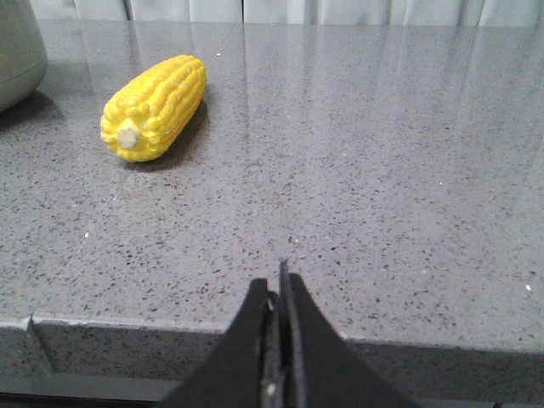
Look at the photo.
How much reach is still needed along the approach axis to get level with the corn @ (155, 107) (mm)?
~178 millimetres
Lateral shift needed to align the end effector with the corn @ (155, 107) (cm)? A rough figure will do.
8 centimetres to the left
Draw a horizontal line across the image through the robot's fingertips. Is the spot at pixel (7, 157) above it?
yes
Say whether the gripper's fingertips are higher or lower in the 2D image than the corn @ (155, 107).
lower
